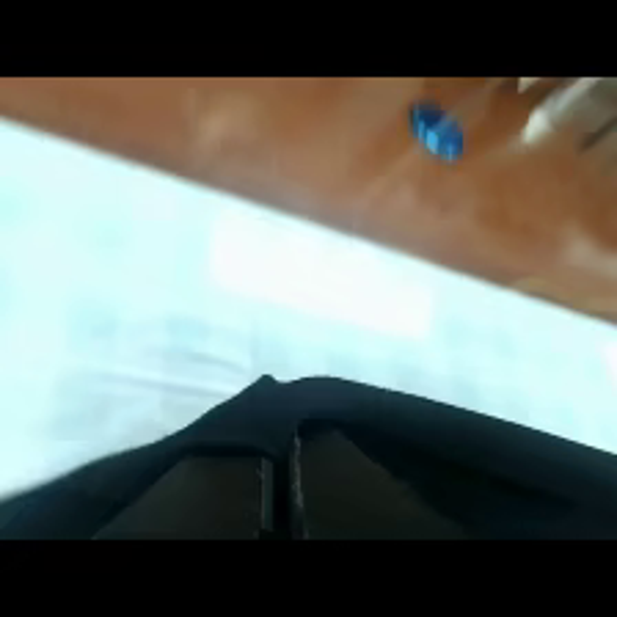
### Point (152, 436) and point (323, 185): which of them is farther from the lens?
point (323, 185)

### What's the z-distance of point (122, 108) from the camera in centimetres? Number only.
58.5

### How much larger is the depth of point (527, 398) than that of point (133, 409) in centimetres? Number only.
23.3

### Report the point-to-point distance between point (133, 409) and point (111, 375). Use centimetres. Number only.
2.9

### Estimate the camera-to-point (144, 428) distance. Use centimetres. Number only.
47.0

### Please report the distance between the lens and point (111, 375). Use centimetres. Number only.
47.5

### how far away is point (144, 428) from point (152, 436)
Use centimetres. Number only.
0.8

